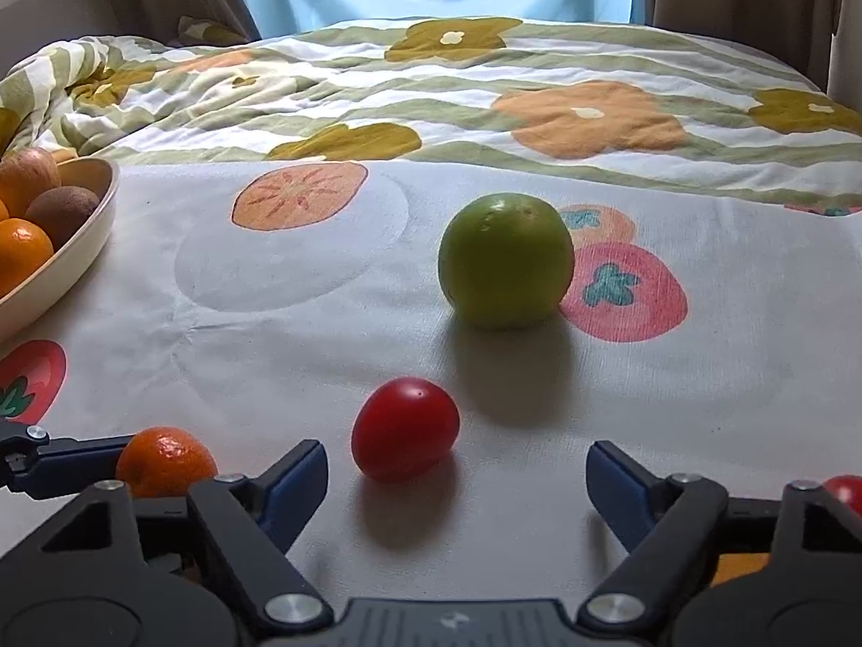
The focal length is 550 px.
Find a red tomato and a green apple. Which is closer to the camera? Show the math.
Red tomato: at (404, 430), depth ~ 16.2 cm
Green apple: at (506, 261), depth ~ 19.2 cm
Comparison: 16.2 < 19.2
Answer: red tomato
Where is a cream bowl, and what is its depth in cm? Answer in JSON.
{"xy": [100, 213], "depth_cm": 26.2}
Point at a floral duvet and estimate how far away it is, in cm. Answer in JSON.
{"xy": [518, 88], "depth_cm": 83.7}
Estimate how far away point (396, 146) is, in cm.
71.1
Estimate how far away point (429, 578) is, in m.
0.15
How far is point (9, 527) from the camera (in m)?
0.16
